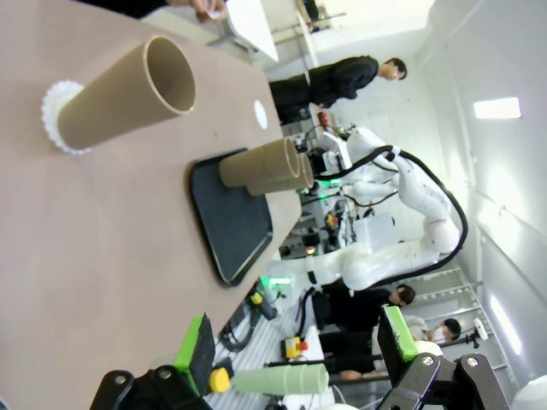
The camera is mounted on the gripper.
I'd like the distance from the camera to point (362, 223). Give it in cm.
Roughly 283.9 cm
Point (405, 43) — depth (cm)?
Roughly 384.9 cm
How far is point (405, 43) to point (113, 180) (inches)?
Roughly 187.3 in
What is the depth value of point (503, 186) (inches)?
Roughly 114.8 in
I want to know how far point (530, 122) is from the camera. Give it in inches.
Roughly 82.5 in
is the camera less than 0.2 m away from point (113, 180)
No
